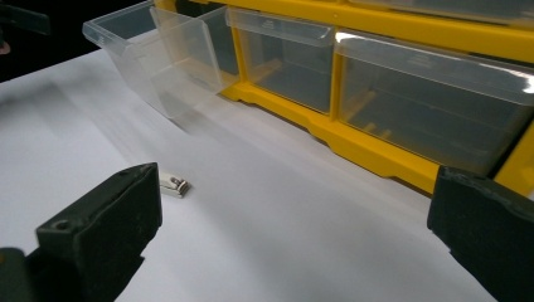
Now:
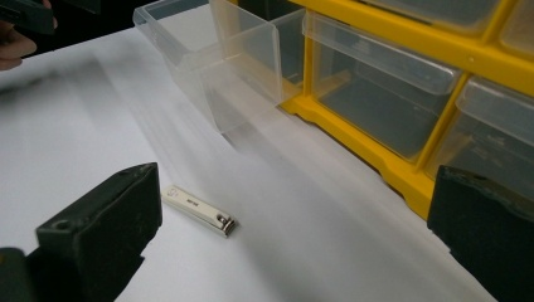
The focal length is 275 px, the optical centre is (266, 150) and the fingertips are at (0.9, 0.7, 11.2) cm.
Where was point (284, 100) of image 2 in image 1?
[224, 87]
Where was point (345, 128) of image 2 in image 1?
[277, 101]
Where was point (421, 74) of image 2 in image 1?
[310, 35]
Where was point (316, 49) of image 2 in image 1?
[243, 39]
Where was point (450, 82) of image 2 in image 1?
[328, 35]
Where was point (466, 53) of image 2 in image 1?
[331, 12]
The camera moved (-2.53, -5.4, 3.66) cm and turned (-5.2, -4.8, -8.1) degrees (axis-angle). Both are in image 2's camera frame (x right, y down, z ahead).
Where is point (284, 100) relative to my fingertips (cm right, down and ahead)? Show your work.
In image 1: (224, 87)
Lens distortion: small
Without the rotation = (224, 87) rotated by (5.2, 4.8, 8.1) degrees = (258, 57)
Disparity in y = 57 − 100 = -43 px
Pixels from centre = 57 − 150 = -93 px
Depth = (focal length × move down − pixels from centre × move ahead) ÷ disparity = (275 × (-5.4) − (-93) × 3.66) ÷ (-43) = (-1485 − (-340.38)) ÷ (-43) = -1144.62 ÷ (-43) = 26.6 cm
Right of the camera = (x − centre x) × depth ÷ focal length = (284 − 266) × 26.6 ÷ 275 = 1.7 cm
Down from the camera = (y − centre y) × depth ÷ focal length = (100 − 150) × 26.6 ÷ 275 = -4.8 cm
Offset = (right, down, depth) − fingertips = (1.7, -4.8, 26.6) − (0.9, 0.7, 11.2) = (0.8, -5.5, 15.4) cm
Between the fingers? no
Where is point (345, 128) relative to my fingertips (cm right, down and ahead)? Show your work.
In image 1: (277, 101)
Lens distortion: small
Without the rotation = (277, 101) rotated by (5.2, 4.8, 8.1) degrees = (309, 78)
Disparity in y = 78 − 128 = -50 px
Pixels from centre = 78 − 150 = -72 px
Depth = (focal length × move down − pixels from centre × move ahead) ÷ disparity = (275 × (-5.4) − (-72) × 3.66) ÷ (-50) = (-1485 − (-263.52)) ÷ (-50) = -1221.48 ÷ (-50) = 24.4 cm
Right of the camera = (x − centre x) × depth ÷ focal length = (345 − 266) × 24.4 ÷ 275 = 7.0 cm
Down from the camera = (y − centre y) × depth ÷ focal length = (128 − 150) × 24.4 ÷ 275 = -2.0 cm
Offset = (right, down, depth) − fingertips = (7.0, -2.0, 24.4) − (0.9, 0.7, 11.2) = (6.1, -2.7, 13.2) cm
Between the fingers? no
